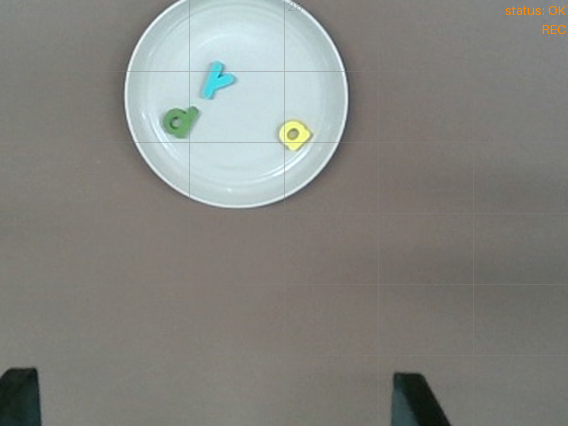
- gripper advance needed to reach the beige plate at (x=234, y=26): 39.5 cm
